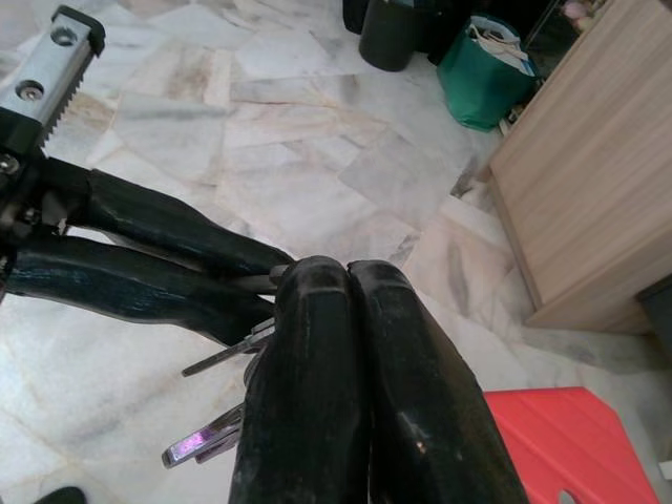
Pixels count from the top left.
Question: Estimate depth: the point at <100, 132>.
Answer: 1175 mm.

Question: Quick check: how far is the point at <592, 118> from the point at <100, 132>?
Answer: 1281 mm.

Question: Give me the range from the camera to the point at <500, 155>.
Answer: 1339 mm.

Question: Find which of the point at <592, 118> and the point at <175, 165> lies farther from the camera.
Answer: The point at <175, 165>.

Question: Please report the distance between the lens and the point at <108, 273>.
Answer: 114 mm.

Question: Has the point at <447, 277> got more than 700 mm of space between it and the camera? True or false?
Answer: True.

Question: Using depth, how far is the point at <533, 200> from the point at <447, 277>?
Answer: 323 mm.

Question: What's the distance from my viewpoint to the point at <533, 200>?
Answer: 1176 mm.

